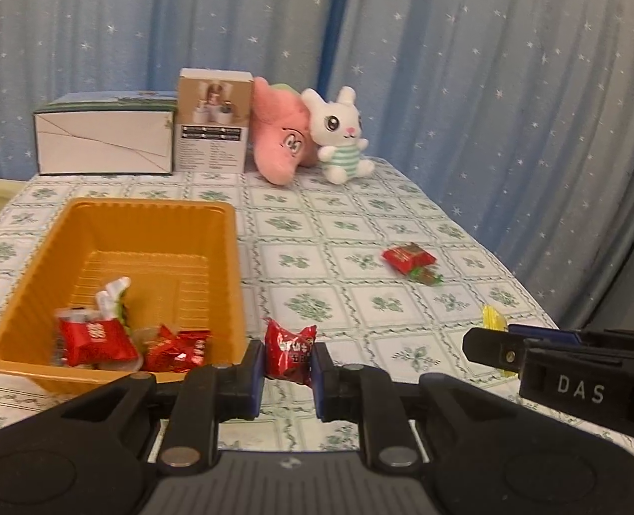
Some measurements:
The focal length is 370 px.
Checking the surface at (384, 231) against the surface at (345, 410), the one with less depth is the surface at (345, 410).
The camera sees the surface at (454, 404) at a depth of 3.2 inches.
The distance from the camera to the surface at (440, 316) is 18.0 inches.
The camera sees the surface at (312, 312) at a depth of 16.4 inches.
